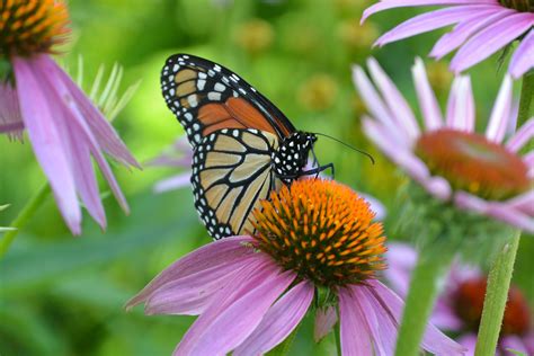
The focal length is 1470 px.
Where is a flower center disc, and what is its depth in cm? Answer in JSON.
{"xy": [321, 232], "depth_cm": 35.4}
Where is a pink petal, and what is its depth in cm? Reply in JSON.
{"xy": [46, 140], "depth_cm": 32.0}
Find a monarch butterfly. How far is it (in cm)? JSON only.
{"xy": [231, 142], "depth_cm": 42.0}
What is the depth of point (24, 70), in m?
0.340
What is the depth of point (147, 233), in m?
0.528
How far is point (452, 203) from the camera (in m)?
0.277
